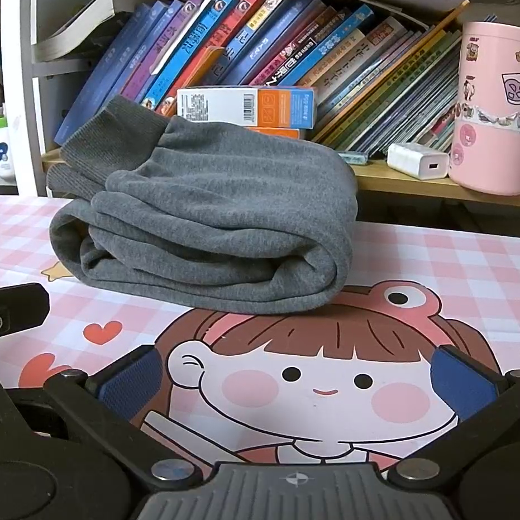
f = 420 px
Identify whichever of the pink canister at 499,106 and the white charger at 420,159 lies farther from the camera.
white charger

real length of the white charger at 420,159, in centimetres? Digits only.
6.5

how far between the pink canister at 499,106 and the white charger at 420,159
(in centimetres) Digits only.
9.3

